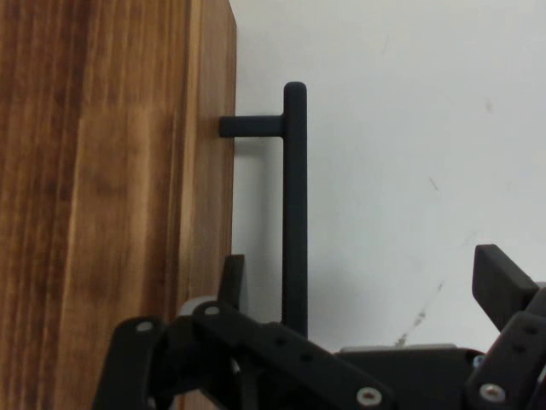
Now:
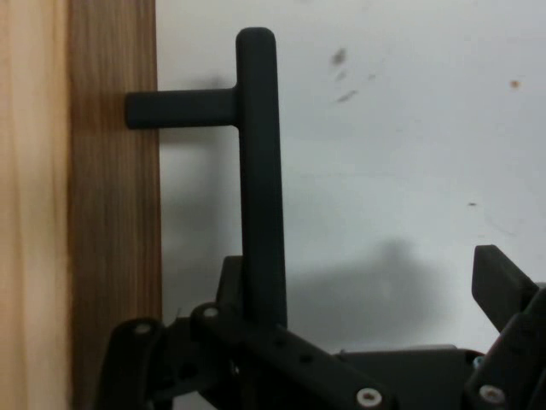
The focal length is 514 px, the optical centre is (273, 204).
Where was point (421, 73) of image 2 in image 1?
out of view
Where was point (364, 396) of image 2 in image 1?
on the gripper
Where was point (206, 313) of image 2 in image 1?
on the gripper
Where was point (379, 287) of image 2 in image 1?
out of view
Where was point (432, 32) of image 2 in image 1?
out of view
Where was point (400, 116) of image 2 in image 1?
out of view
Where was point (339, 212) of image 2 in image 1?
out of view
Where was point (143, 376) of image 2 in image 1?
on the gripper
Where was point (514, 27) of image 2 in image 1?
out of view
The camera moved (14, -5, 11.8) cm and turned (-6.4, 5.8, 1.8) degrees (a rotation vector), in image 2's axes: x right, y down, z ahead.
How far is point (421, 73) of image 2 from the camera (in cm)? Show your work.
Same point in image 1: out of view, so can't triangulate
Depth by eye ≈ 24.9 cm
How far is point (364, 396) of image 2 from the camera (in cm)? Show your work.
Same point in image 1: it moves with the camera, so can't triangulate
Depth by eye ≈ 9.4 cm
